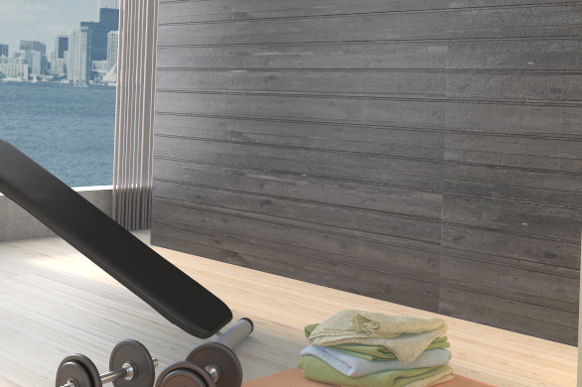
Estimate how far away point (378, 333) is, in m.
2.74
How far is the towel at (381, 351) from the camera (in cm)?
282.9
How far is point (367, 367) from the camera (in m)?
2.77
